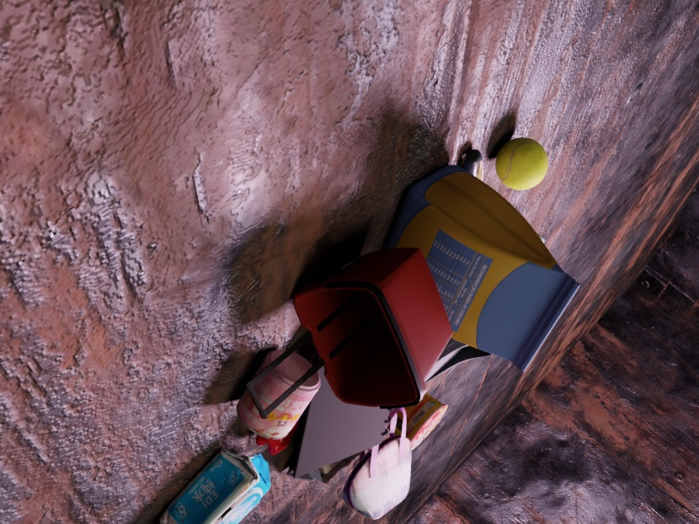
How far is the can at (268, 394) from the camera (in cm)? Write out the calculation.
Endpoints: (303, 356), (256, 434)
Actual size ≈ 9.9 cm
Apparent size = √((303 - 256)² + (434 - 356)²) = 91 px
Focal length ≈ 770 px
Distance = focal length × actual size / apparent size = 770 × 9.9 / 91 = 83.8 cm
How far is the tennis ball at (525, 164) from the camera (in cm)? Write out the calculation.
Endpoints: (495, 164), (548, 164)
Actual size ≈ 6.7 cm
Apparent size = 548 - 495 = 53 px
Distance = focal length × actual size / apparent size = 770 × 6.7 / 53 = 97.3 cm
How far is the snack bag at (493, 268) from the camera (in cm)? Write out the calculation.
Endpoints: (412, 184), (542, 343)
Actual size ≈ 23.2 cm
Apparent size = √((542 - 412)² + (343 - 184)²) = 205 px
Distance = focal length × actual size / apparent size = 770 × 23.2 / 205 = 87.1 cm
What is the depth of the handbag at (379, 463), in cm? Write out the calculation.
Endpoints: (405, 408), (346, 501)
Actual size ≈ 16.0 cm
Apparent size = √((405 - 346)² + (501 - 408)²) = 110 px
Distance = focal length × actual size / apparent size = 770 × 16.0 / 110 = 112.0 cm
